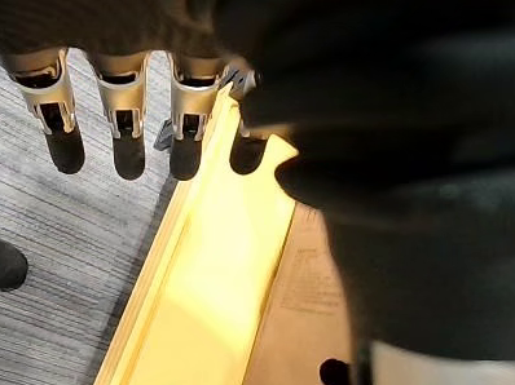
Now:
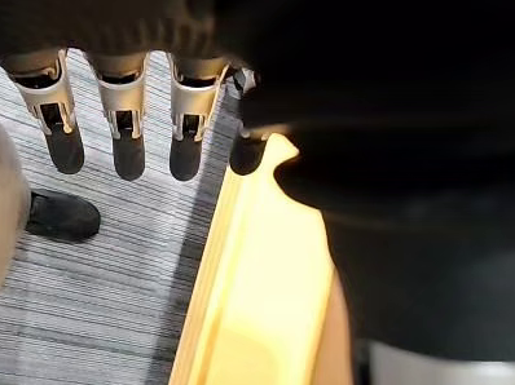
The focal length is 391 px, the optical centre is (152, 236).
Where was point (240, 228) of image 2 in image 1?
[157, 298]
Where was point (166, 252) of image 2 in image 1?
[95, 310]
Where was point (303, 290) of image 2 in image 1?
[217, 370]
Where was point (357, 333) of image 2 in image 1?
on the gripper
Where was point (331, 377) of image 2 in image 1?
out of view
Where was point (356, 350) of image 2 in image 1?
on the gripper
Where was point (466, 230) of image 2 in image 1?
on the gripper
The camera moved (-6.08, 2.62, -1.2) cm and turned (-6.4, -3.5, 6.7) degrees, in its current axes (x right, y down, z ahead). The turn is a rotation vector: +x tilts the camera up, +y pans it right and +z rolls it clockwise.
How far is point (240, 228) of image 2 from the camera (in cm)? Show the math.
Same point in image 1: (157, 298)
Lens distortion: small
Corrected for the turn = (157, 298) rotated by (6.4, 3.5, -6.7) degrees = (185, 252)
Parallax in x = 185 - 240 = -55 px
Pixels from centre = 185 - 152 = 33 px
Depth = (focal length · move right - pixels from centre · move ahead) / parallax = (391 · (-6.08) - 33 · (-1.2)) / (-55) = (-2377.28 - (-39.6)) / (-55) = -2337.68 / (-55) = 42.5 cm
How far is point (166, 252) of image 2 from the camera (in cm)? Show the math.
Same point in image 1: (95, 310)
Lens distortion: small
Corrected for the turn = (95, 310) rotated by (6.4, 3.5, -6.7) degrees = (126, 270)
Parallax in x = 126 - 166 = -40 px
Pixels from centre = 126 - 152 = -26 px
Depth = (focal length · move right - pixels from centre · move ahead) / parallax = (391 · (-6.08) - (-26) · (-1.2)) / (-40) = (-2377.28 - 31.2) / (-40) = -2408.48 / (-40) = 60.2 cm
